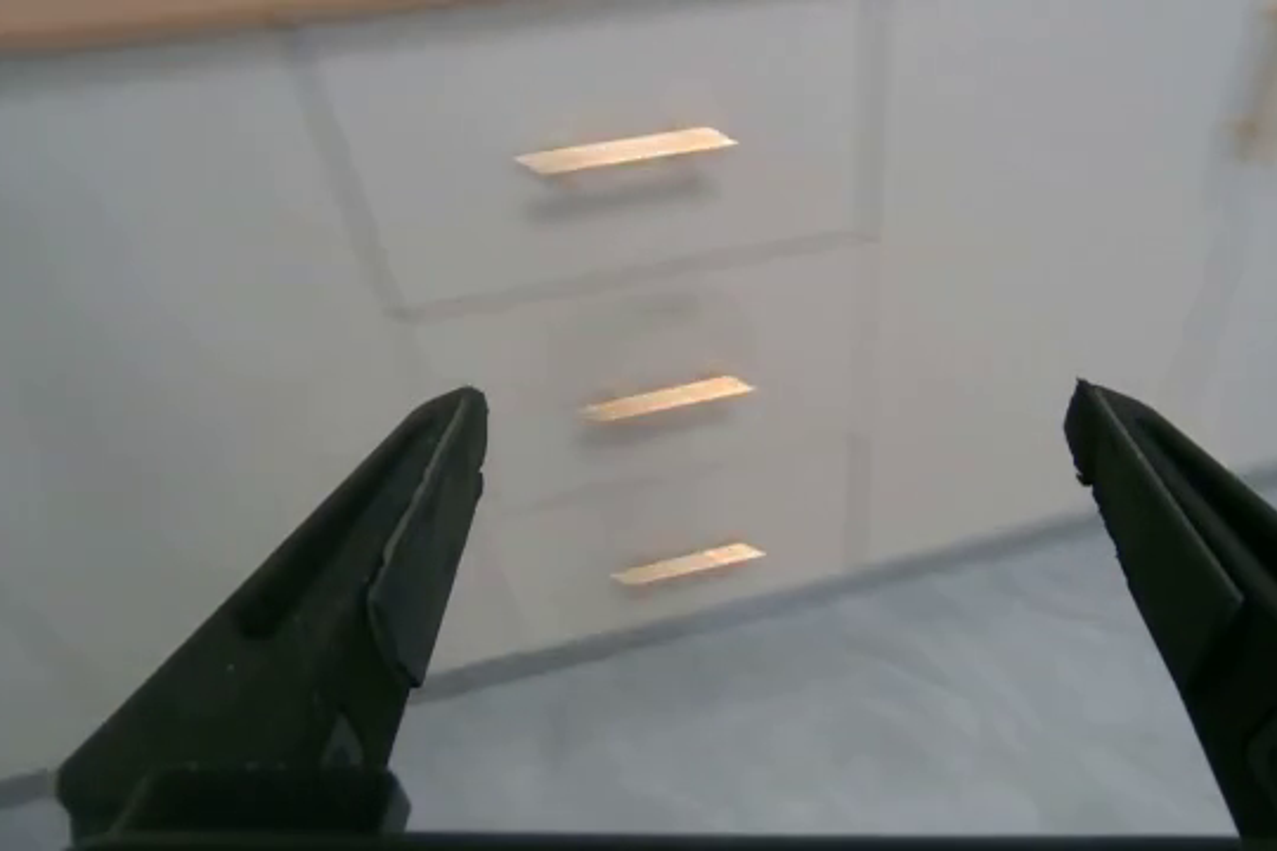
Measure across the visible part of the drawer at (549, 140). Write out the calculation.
Real size: about 37.3 cm
Opposite edges: (354, 167), (855, 99)
Size in the image = sqrt((855 - 354)^2 + (167 - 99)^2) = 506 px
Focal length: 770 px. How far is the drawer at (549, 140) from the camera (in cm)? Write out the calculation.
Depth = focal length * real size / size in the image = 770 * 37.3 / 506 = 56.8 cm
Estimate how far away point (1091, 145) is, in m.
0.678
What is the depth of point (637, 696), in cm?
93.6
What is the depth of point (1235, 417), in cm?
100.6
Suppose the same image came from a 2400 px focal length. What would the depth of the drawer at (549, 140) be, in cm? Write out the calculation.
Depth = focal length * real size / size in the image = 2400 * 37.3 / 506 = 176.9 cm
